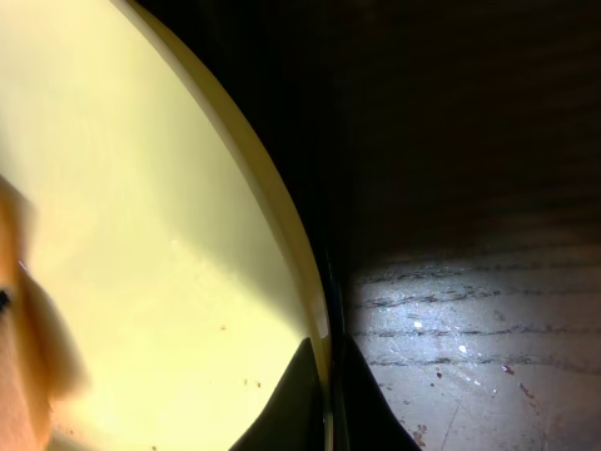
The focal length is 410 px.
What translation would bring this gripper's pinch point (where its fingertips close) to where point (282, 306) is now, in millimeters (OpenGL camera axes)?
(-10, 14, -10)

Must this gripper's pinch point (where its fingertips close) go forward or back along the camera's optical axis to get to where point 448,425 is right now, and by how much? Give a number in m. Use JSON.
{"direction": "forward", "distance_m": 0.021}

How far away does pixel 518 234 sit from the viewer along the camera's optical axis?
0.092 meters

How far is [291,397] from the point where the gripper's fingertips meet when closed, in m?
0.027

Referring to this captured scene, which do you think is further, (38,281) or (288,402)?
(38,281)

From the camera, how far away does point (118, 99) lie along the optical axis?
0.339 ft

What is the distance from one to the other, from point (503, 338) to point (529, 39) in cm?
7.1

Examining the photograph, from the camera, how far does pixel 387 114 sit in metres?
0.093

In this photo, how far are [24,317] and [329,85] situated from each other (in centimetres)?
12.8

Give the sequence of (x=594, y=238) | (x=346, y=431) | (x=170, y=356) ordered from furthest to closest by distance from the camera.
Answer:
(x=170, y=356) > (x=594, y=238) > (x=346, y=431)

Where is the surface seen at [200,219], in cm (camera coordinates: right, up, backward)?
(-2.6, 0.1, -10.7)

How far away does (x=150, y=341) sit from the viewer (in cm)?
13.0

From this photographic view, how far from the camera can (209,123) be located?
0.098 metres

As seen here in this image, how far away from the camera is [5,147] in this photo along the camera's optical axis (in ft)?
0.406

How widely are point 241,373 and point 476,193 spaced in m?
0.082

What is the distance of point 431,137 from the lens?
92 millimetres

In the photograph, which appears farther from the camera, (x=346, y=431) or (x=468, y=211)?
(x=468, y=211)

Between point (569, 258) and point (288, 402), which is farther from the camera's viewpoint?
point (569, 258)

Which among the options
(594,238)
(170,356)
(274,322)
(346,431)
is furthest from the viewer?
(170,356)

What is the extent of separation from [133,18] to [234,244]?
59 mm

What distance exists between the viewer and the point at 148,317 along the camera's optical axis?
127 millimetres

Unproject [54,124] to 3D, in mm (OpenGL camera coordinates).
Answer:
(-66, 27, -113)

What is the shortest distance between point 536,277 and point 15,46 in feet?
0.472

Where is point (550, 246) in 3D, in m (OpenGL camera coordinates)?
(0.058, -0.005, -0.091)

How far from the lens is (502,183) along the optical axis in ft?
0.295

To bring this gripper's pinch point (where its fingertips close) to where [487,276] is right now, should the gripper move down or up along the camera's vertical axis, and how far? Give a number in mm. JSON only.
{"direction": "up", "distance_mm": 22}

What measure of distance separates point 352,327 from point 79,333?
94 mm
